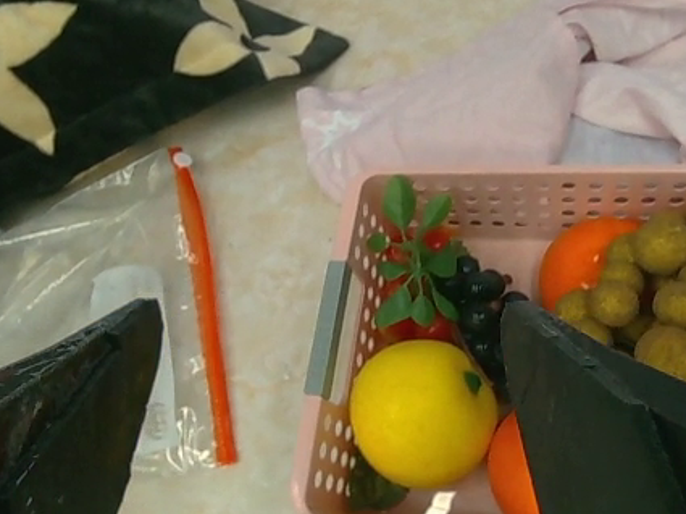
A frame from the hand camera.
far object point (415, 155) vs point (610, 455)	point (415, 155)
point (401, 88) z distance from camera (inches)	19
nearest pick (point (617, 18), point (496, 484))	point (496, 484)
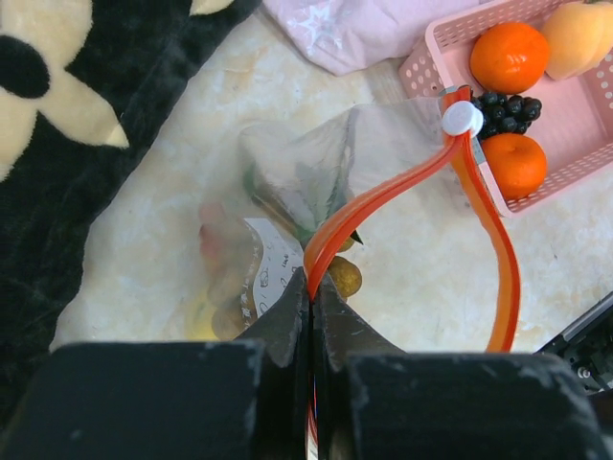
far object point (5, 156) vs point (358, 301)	point (358, 301)
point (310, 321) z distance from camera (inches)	4
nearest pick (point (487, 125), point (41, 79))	point (41, 79)
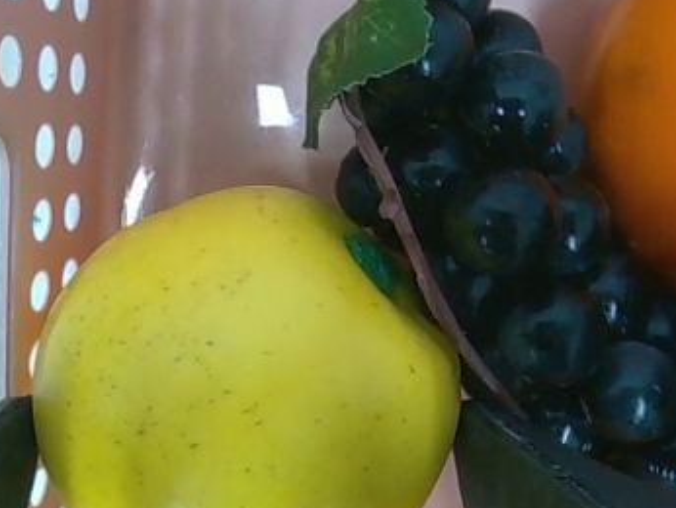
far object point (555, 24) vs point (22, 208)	point (555, 24)
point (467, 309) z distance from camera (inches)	5
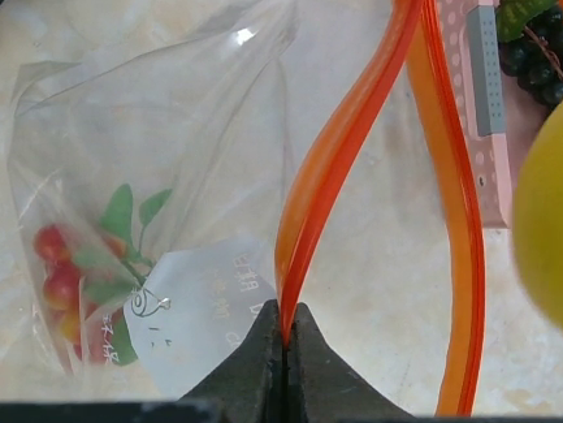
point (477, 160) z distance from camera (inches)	13
